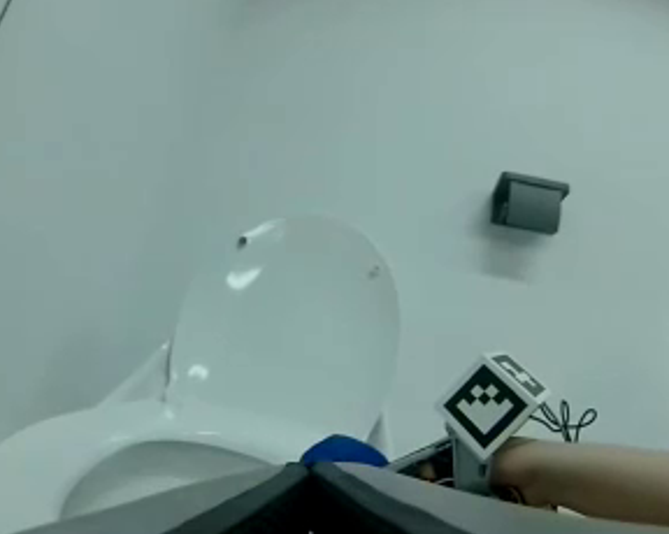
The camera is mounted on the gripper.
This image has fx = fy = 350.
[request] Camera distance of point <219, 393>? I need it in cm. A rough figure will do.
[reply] Close to 52 centimetres.
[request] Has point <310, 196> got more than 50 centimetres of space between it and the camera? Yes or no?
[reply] Yes.
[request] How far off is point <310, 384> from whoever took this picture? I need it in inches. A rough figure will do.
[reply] Roughly 21 inches from the viewpoint.
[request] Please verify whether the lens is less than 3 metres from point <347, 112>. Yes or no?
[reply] Yes.
